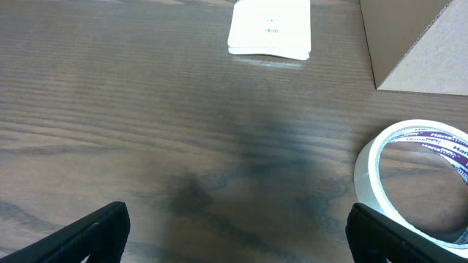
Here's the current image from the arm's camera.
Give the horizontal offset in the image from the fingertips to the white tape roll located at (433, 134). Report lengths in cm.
right: 14.6
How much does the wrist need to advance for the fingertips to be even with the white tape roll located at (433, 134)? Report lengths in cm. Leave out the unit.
8.5
